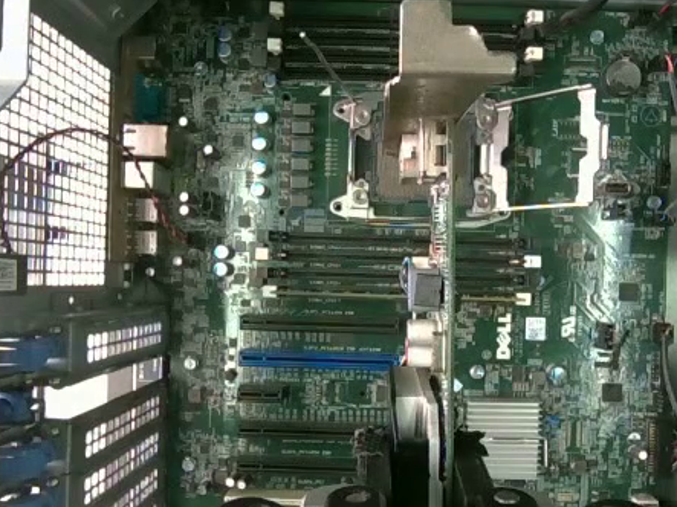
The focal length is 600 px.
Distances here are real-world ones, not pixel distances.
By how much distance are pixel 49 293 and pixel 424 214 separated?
0.621ft

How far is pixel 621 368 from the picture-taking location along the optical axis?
323 mm

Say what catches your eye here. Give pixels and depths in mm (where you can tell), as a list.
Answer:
- processor socket (460, 156)
- motherboard (327, 238): 339 mm

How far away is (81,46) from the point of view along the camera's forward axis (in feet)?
0.946

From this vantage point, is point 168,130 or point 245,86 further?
point 245,86

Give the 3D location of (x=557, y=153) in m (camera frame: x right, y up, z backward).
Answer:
(0.124, 0.057, -0.333)

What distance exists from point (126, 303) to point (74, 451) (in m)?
0.093

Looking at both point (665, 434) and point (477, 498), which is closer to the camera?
point (477, 498)

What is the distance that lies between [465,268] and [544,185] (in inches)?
2.56

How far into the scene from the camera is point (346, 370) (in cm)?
33.8

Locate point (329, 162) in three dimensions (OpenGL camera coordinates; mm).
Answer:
(-4, 51, -344)

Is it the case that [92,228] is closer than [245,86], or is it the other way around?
[92,228]

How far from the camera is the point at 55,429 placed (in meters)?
0.243

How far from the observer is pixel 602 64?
332 millimetres

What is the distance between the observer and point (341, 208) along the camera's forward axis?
34.3 cm

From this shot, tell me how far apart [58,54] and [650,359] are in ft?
1.092

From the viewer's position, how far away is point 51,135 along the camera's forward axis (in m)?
0.252

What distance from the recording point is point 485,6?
1.108ft
